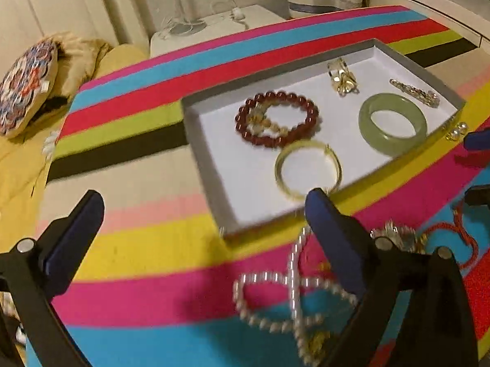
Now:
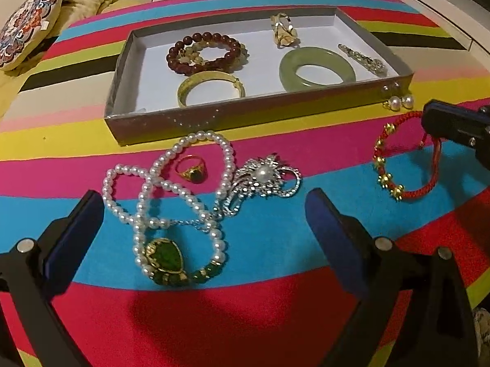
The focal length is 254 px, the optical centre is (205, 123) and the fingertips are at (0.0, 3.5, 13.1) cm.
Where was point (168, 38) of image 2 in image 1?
[222, 101]
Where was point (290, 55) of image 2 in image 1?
[365, 109]
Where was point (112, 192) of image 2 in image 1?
[248, 304]
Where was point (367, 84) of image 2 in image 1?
[439, 128]
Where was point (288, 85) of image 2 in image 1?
[372, 142]
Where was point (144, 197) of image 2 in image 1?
[295, 302]
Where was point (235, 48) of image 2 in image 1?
[311, 109]
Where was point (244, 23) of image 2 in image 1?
[297, 72]
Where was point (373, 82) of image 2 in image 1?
[442, 125]
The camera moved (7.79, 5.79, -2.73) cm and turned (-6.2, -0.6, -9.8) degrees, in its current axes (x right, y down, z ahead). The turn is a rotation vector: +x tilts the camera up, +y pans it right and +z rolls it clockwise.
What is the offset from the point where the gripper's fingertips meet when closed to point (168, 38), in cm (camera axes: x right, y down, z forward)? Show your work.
Match in image 1: (222, 101)
Lens distortion: small
With the camera's turn undone = (222, 101) rotated by (6.2, 0.6, 9.8) degrees = (231, 77)
Shift in x = 231 - 168 = 63 px
Pixels from centre = 231 - 205 = 26 px
Depth = (focal length * move right - pixels from centre * move ahead) / shift = (254 * 7.79 - 26 * (-2.73)) / 63 = (1978.66 - (-70.98)) / 63 = 2049.64 / 63 = 32.5 cm
Right of the camera ~ -5.0 cm
Down from the camera ~ -11.4 cm
Offset = (right, down, depth) - fingertips = (-5.0, -11.4, 32.5) - (0.0, 3.5, 13.1) = (-5.0, -14.9, 19.4) cm
Is that point where the fingertips would close? no
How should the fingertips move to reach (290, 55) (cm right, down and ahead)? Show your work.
Match in image 1: (365, 109)
Lens distortion: too large to triangulate
Depth ~ 23.9 cm
Right of the camera ~ 8.6 cm
Down from the camera ~ -6.8 cm
Offset = (right, down, depth) - fingertips = (8.6, -6.8, 23.9) - (0.0, 3.5, 13.1) = (8.6, -10.3, 10.8) cm
Is that point where the fingertips would close? no
